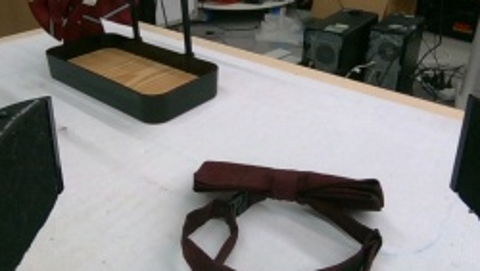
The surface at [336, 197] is 1 in above the table.
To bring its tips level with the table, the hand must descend 5 in.
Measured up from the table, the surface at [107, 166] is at 0 in.
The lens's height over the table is 7 in.
